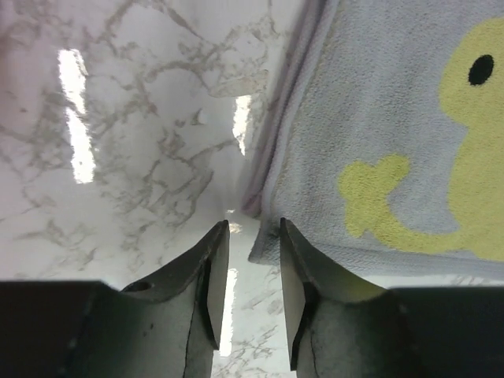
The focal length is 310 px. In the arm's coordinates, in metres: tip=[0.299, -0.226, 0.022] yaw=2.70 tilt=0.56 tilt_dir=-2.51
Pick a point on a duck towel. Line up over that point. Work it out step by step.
Duck towel: at (393, 141)
Spot straight below the gripper: (247, 219)
Offset right in the picture: about 0.075 m
Offset up in the picture: about 0.036 m
Picture right, in the arm's axes = (cos(yaw), sin(yaw)) = (cos(2.70), sin(2.70)) = (-0.904, 0.427)
Picture up, in the arm's axes = (-sin(yaw), cos(yaw)) = (-0.427, -0.904)
Move = offset right * picture right + offset up * picture up = 0.075 * (-0.904, 0.427) + 0.036 * (-0.427, -0.904) = (-0.083, -0.001) m
Target = tip + move = (0.299, -0.226) + (-0.083, -0.001) = (0.216, -0.227) m
Distance to move = sqrt((-0.083)^2 + (-0.001)^2) = 0.083 m
Lined up to begin with (within 0.02 m)? 0.083 >= 0.02, so no
